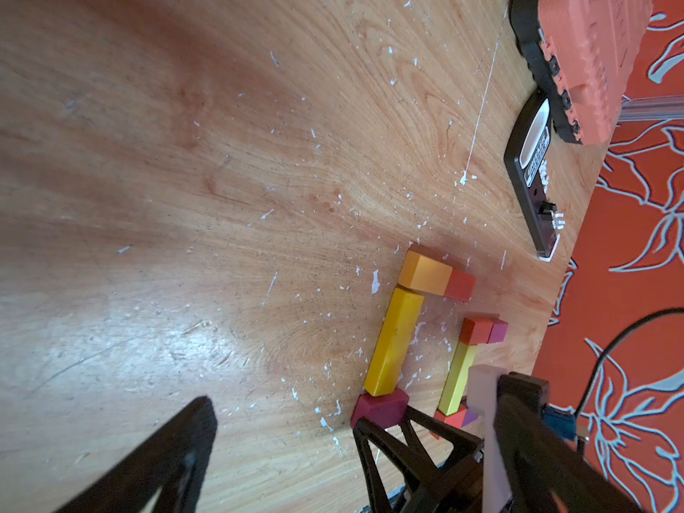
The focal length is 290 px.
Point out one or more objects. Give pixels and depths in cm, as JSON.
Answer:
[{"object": "red block", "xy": [461, 287], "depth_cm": 30.3}, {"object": "magenta block", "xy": [379, 409], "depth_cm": 26.3}, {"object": "orange block", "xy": [424, 274], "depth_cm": 25.5}]

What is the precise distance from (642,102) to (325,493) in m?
0.955

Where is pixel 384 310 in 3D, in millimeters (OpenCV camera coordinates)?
(38, 44, 254)

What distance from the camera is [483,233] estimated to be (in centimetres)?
33.8

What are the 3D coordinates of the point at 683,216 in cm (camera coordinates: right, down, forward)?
(72.0, -7.9, 57.1)

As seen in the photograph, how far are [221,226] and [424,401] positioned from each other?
31.1 centimetres

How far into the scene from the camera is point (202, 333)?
16.0cm

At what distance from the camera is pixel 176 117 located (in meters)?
0.128

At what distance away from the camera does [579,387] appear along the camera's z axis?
66.1 centimetres

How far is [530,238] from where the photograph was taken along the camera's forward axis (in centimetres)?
44.2

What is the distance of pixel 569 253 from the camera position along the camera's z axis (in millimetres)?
617

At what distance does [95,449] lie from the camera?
0.142 metres

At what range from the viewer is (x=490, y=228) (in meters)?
0.344

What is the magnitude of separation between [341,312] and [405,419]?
14.7cm

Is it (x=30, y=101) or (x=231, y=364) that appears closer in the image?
(x=30, y=101)

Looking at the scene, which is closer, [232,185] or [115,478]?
[115,478]

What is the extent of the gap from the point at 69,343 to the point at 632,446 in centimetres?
92.1

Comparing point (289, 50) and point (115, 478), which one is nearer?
point (115, 478)
